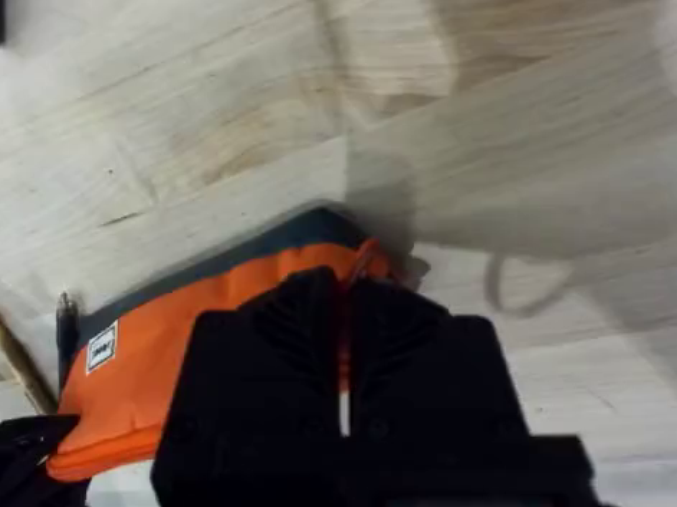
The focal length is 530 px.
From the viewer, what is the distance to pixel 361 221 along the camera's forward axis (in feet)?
0.849

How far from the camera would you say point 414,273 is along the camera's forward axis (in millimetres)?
266

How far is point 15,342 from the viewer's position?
15.54 inches

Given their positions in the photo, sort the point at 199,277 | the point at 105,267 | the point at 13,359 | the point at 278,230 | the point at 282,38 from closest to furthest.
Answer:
the point at 282,38 → the point at 278,230 → the point at 199,277 → the point at 105,267 → the point at 13,359

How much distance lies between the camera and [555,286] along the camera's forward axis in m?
0.248

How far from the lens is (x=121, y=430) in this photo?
251 mm

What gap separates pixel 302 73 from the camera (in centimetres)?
22.8

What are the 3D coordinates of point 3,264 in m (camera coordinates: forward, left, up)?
(0.354, 0.226, -0.008)

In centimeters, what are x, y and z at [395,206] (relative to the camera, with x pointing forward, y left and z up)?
(24.9, -2.7, 2.3)

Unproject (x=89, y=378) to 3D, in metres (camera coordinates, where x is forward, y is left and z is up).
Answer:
(0.300, 0.141, -0.071)

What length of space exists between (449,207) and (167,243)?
0.162 metres

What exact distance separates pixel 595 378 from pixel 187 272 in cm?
22.9

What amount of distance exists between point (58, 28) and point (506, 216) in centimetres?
22.9

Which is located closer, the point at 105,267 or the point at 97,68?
the point at 97,68

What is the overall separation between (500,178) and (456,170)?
0.76 inches

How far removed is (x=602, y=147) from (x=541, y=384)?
0.435ft

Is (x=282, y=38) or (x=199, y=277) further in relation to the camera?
(x=199, y=277)

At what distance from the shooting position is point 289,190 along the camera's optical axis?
0.261m

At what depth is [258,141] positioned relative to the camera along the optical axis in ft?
0.824

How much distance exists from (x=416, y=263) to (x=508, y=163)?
0.222 ft

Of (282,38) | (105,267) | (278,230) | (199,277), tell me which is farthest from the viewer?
(105,267)

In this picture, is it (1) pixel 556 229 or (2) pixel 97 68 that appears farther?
(2) pixel 97 68

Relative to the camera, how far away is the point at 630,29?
0.186m
